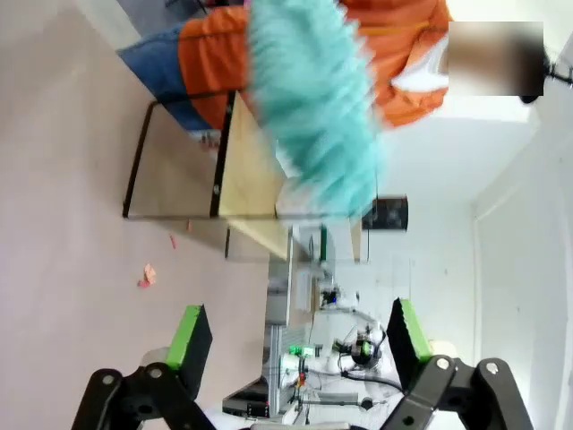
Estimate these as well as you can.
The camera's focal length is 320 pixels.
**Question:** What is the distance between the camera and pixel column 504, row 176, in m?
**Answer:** ~2.85m.

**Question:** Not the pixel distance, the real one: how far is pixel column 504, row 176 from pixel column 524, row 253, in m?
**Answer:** ~0.93m.

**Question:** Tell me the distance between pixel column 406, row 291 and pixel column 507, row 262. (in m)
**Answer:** ~1.17m.

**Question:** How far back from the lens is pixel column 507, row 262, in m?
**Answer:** ~2.67m.

